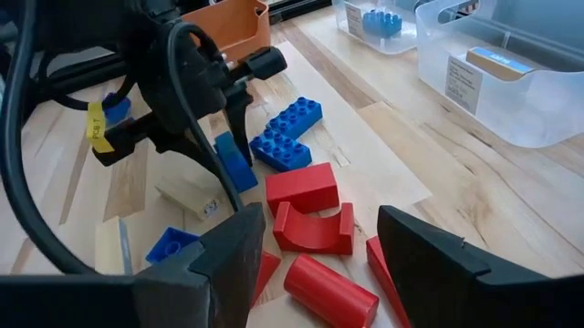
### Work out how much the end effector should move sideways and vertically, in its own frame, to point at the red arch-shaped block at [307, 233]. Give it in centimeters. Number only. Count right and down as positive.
[-0.4, 8.0]

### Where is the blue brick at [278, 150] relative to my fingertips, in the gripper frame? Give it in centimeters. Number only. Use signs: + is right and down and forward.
[-3.1, 3.7, 20.0]

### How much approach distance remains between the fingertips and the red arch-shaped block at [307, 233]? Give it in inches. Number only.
4.4

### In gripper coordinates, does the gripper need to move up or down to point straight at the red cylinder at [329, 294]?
down

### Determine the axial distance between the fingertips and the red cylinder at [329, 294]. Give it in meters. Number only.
0.053

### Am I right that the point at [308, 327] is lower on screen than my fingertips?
Yes

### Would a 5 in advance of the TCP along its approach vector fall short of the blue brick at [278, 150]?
Yes

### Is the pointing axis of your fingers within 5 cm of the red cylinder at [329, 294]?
No

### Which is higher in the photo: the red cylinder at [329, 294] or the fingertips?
The fingertips

